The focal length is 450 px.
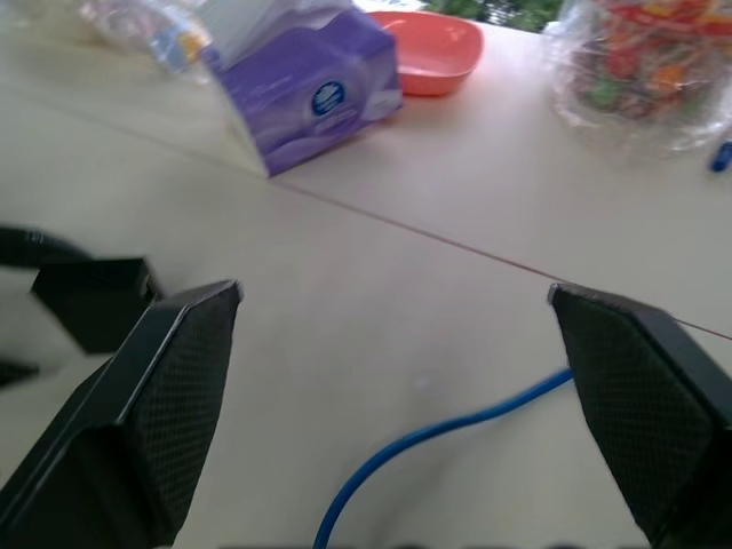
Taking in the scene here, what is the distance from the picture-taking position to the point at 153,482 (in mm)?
61

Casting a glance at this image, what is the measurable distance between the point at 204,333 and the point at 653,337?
7.3cm

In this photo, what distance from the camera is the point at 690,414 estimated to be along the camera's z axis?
6.0cm

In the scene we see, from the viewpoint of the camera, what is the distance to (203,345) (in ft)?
0.254

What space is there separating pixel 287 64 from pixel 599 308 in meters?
0.285

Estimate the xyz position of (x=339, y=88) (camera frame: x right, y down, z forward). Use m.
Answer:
(-0.015, -0.136, 0.328)

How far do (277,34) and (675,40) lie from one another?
0.277 meters

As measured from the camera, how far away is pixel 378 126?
0.389m

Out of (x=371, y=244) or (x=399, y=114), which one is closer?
(x=371, y=244)

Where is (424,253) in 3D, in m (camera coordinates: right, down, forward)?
(0.041, -0.013, 0.284)

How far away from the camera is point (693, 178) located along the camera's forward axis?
33.0 cm

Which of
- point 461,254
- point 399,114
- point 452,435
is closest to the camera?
point 452,435

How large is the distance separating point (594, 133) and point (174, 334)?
0.389 meters

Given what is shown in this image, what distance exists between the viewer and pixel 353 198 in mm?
325

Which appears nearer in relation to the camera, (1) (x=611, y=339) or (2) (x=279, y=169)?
(1) (x=611, y=339)

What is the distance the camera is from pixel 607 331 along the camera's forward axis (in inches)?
3.09

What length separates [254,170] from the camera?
13.84 inches

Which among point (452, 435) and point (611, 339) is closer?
point (611, 339)

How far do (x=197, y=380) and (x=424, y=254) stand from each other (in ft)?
0.725

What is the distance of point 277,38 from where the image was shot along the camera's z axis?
299 mm

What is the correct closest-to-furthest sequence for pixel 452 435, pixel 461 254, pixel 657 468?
pixel 657 468 < pixel 452 435 < pixel 461 254

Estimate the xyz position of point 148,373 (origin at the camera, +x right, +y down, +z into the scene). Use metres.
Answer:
(-0.029, 0.014, 0.062)

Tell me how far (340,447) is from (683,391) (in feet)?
0.489
